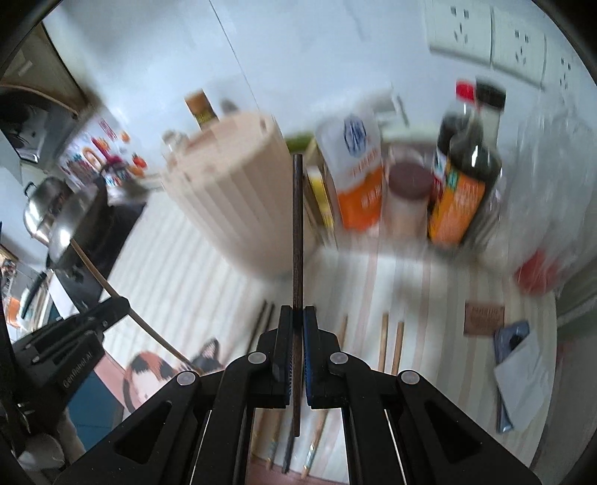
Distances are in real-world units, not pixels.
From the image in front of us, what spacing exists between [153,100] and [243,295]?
425 millimetres

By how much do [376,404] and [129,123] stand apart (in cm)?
64.5

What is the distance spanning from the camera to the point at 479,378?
0.660 feet

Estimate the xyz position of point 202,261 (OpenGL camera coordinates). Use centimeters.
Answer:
(-17.6, -1.4, -40.0)

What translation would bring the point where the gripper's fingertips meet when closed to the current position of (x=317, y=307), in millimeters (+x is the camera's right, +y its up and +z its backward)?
(24, -37, -181)

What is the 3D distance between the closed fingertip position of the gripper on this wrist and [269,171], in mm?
162

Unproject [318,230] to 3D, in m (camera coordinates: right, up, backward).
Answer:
(0.030, 0.035, -0.341)

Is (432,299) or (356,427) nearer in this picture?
(356,427)

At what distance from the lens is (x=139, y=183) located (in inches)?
23.69

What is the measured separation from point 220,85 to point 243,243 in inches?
10.47

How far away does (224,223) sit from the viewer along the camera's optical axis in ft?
0.807

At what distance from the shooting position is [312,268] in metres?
0.340

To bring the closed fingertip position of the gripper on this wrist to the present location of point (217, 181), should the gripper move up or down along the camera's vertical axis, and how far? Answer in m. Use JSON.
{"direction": "up", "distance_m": 0.104}

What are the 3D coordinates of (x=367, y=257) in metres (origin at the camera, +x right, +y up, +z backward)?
(0.100, -0.005, -0.326)

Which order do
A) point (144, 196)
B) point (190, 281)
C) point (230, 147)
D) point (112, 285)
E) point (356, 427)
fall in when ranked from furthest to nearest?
point (144, 196), point (112, 285), point (190, 281), point (230, 147), point (356, 427)

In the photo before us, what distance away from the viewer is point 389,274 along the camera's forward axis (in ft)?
1.005

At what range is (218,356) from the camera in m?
0.305

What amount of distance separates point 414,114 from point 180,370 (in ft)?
1.741

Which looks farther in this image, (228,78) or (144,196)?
(144,196)

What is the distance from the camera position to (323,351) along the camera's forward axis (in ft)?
0.289

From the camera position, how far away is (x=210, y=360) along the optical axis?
305 millimetres

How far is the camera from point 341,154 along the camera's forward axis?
0.787 ft

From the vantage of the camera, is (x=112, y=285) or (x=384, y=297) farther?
(x=112, y=285)

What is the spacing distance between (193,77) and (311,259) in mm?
369

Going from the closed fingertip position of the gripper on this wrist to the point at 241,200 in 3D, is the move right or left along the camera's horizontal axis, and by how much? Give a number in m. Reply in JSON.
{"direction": "left", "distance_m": 0.059}

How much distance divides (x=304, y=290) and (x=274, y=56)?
339mm

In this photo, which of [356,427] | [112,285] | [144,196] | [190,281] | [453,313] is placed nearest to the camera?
[356,427]
